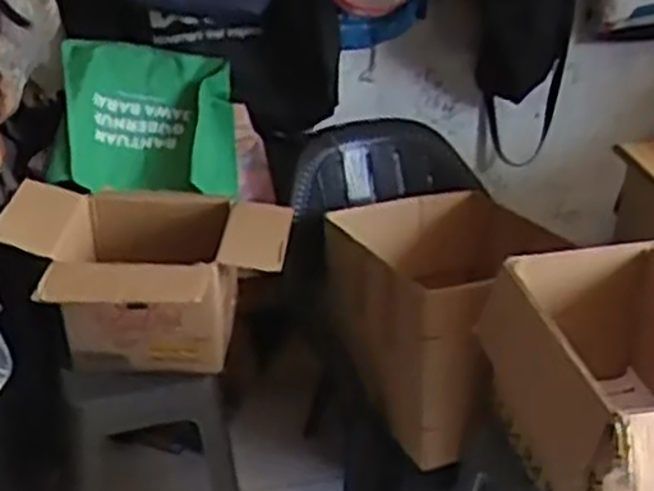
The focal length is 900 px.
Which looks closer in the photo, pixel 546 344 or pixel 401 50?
pixel 546 344

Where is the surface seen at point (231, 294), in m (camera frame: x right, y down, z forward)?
(-0.167, 0.087, 1.584)

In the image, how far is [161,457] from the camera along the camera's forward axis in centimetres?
197.7

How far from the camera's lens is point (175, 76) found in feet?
6.113

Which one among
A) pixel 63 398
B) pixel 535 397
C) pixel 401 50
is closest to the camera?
pixel 535 397

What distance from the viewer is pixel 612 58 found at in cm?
228.5

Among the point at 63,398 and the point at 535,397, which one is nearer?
the point at 535,397

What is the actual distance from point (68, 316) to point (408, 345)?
1.838ft

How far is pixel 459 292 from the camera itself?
4.649 feet

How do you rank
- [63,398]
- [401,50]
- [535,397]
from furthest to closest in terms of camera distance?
[401,50], [63,398], [535,397]

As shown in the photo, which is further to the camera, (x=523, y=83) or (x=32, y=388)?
(x=523, y=83)

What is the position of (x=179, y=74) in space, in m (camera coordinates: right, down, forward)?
(-0.306, -0.354, 1.870)

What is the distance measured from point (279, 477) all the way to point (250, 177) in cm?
65.8

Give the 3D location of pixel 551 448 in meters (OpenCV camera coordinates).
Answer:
(0.343, 0.310, 1.377)

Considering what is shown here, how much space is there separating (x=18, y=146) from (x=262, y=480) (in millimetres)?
861

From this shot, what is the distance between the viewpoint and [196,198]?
5.413 feet

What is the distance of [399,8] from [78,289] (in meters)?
1.026

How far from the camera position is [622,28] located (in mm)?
2250

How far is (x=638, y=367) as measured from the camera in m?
1.514

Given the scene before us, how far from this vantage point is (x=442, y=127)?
238.9 cm

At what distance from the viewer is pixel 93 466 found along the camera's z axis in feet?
5.372

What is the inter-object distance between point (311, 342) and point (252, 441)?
343 millimetres

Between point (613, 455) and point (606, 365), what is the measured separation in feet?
1.349
